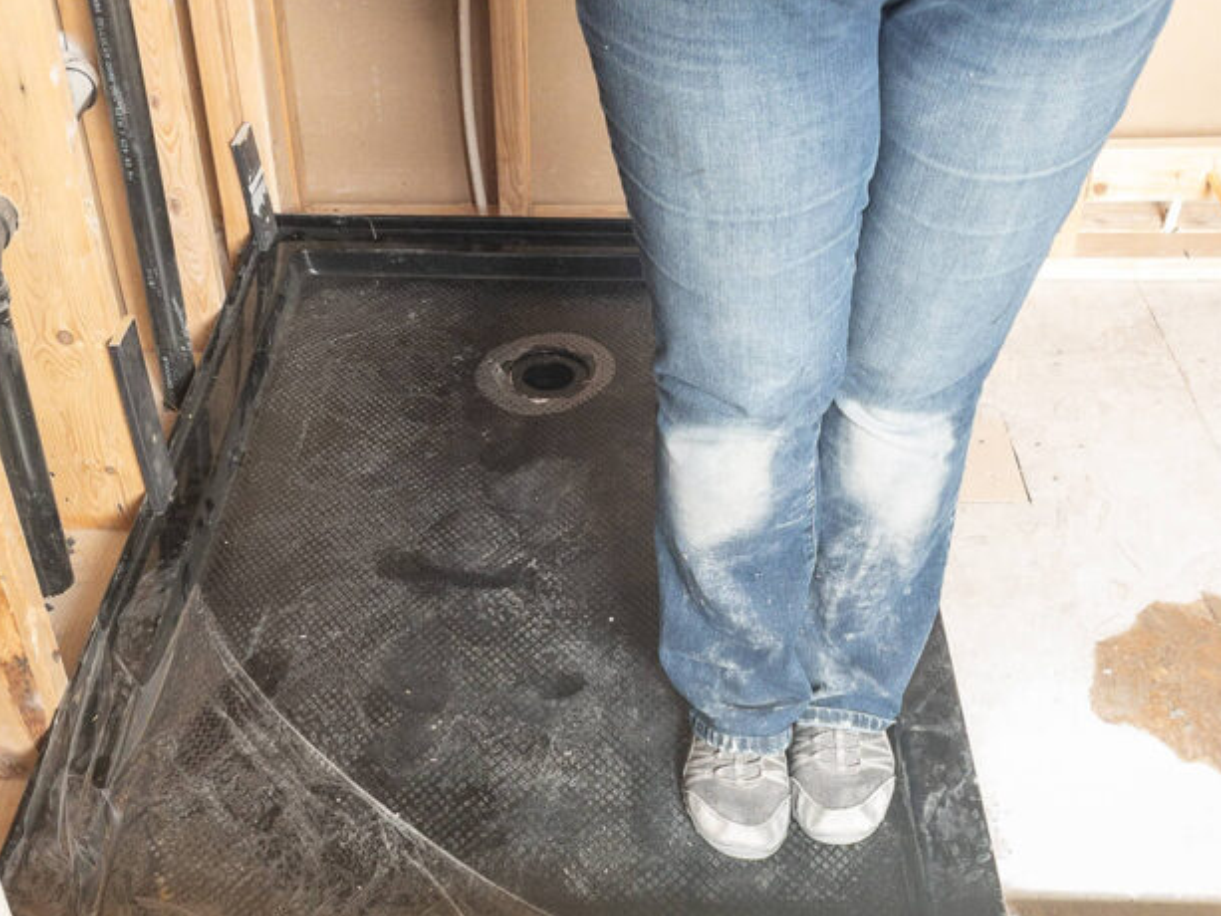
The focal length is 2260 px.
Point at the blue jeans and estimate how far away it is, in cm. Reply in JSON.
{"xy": [835, 269], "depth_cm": 178.3}
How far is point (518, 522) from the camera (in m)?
2.501
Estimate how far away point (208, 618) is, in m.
2.393
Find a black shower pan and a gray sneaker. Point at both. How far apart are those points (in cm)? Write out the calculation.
Black shower pan: pixel (451, 713), depth ~ 227.3 cm
Gray sneaker: pixel (737, 799), depth ~ 210.3 cm
Offset across the image ~ 27.9 cm
Depth offset = 227.3 - 210.3 = 17.0 cm
Distance = sqrt(offset across the image**2 + depth offset**2) = sqrt(27.9**2 + 17.0**2) = 32.7 cm
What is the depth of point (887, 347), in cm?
185.6
